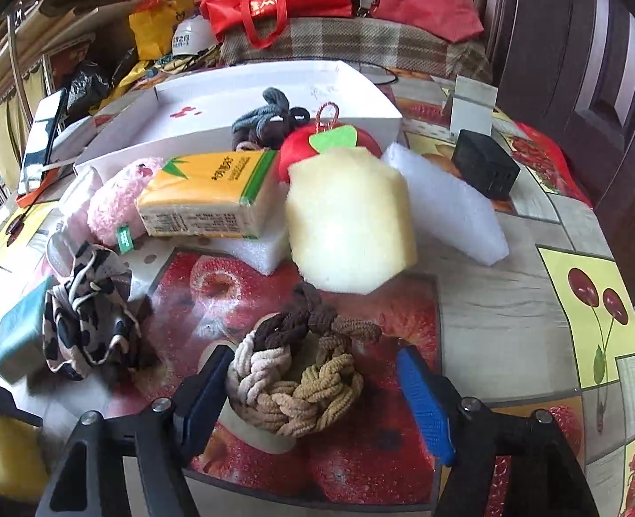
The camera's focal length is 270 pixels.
The distance between the camera and the point at column 450, row 455 comes out to 5.3 centimetres.
From the point at column 131, row 266 to the point at column 397, row 233 it is 15.9 centimetres.
The direct distance between the point at column 150, row 387 and the point at column 248, row 260 works out to 8.6 centimetres.
The z-distance from the camera to the point at column 397, row 233 is 10.5 centimetres.
The range from the camera to the point at column 499, row 268 is 15.3 centimetres.
In this image, the depth of the point at column 131, row 266 is roughly 14.9 centimetres.
Checking the point at column 150, row 387 against the point at column 248, row 260, the one with less depth is the point at column 150, row 387.
